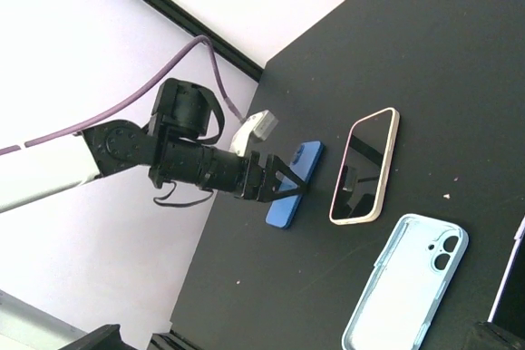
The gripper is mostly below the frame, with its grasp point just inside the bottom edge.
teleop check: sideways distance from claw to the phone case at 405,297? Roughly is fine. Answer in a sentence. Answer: The lateral offset of the phone case at 405,297 from the gripper fingertips is 10 centimetres to the right.
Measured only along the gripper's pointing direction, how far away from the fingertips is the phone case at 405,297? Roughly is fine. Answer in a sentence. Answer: Looking down the gripper's axis, the fingertips are behind the phone case at 405,297 by 19 centimetres.
